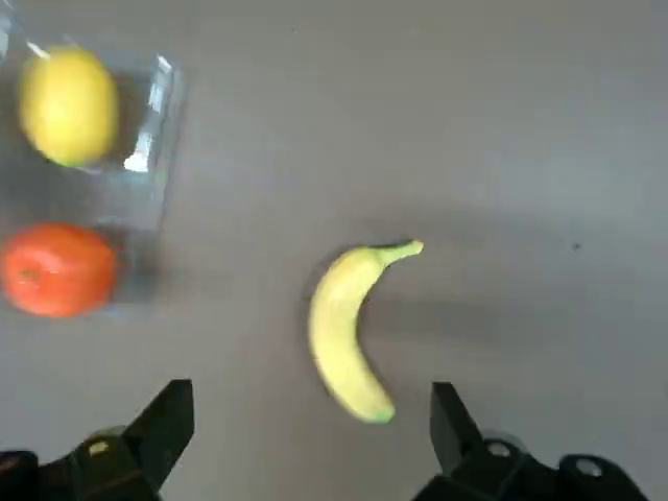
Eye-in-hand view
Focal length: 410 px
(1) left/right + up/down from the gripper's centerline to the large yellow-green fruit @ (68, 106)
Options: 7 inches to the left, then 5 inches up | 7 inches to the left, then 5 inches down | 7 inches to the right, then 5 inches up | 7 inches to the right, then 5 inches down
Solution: 7 inches to the left, then 5 inches up
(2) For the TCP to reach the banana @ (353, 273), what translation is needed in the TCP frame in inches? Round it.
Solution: 1 inch to the right, then 0 inches up, then 8 inches forward
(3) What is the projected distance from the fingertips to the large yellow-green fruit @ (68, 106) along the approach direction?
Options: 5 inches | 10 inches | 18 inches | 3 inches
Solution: 5 inches
